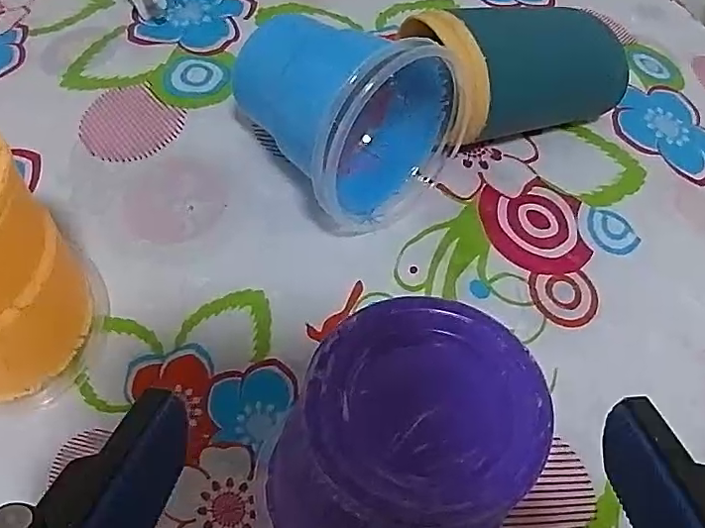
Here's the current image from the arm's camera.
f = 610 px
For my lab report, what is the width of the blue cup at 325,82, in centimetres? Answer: ~6.8 centimetres
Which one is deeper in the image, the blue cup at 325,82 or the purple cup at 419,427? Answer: the blue cup
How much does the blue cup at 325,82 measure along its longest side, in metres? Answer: ~0.095 metres
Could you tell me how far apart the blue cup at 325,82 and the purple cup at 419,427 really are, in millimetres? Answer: ~133 millimetres
